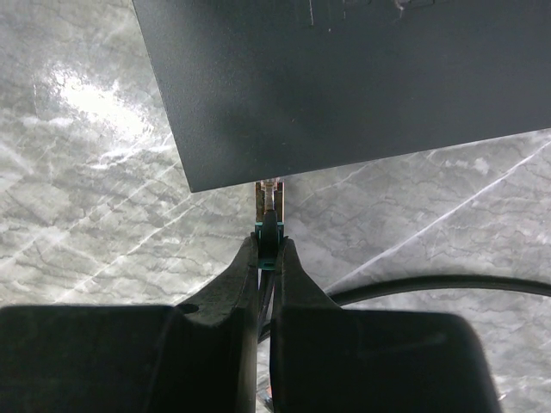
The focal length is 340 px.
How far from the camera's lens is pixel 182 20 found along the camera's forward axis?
3.71 inches

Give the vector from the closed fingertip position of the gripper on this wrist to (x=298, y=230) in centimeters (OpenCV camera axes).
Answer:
(1.3, -0.7, 0.7)

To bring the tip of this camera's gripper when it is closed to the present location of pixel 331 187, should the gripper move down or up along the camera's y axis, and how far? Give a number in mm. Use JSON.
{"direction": "up", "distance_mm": 26}

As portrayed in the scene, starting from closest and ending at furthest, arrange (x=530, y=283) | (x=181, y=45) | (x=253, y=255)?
(x=181, y=45), (x=253, y=255), (x=530, y=283)

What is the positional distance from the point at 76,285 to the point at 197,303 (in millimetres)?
114

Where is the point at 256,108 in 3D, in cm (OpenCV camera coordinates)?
(-0.8, -3.0, 10.6)

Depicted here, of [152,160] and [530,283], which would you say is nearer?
[152,160]

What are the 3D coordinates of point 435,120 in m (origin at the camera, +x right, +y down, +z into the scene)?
(0.051, -0.028, 0.111)

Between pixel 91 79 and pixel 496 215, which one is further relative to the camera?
pixel 496 215

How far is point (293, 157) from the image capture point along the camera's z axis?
0.376 ft

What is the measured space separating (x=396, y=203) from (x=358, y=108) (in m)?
0.061

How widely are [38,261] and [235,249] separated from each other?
9.0 cm

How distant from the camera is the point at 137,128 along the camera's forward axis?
13.1 centimetres

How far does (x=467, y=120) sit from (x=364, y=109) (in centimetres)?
3.6

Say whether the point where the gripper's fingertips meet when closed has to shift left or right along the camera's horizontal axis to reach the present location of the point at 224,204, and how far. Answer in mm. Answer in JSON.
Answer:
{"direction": "left", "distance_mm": 20}

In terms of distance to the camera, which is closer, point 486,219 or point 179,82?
point 179,82

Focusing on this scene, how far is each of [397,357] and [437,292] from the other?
0.549ft

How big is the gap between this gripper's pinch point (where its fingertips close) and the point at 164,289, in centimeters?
5.9

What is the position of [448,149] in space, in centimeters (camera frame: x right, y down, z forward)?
(7.1, -2.4, 14.4)

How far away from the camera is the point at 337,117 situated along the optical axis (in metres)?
0.109

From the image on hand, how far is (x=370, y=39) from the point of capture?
100 millimetres

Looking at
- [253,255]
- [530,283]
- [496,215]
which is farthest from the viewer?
[530,283]

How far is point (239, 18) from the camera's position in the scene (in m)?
0.095

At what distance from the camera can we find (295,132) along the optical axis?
0.111m

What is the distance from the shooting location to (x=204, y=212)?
14.9 cm

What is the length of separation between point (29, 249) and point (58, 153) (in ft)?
0.166

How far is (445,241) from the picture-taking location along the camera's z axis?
0.542 ft
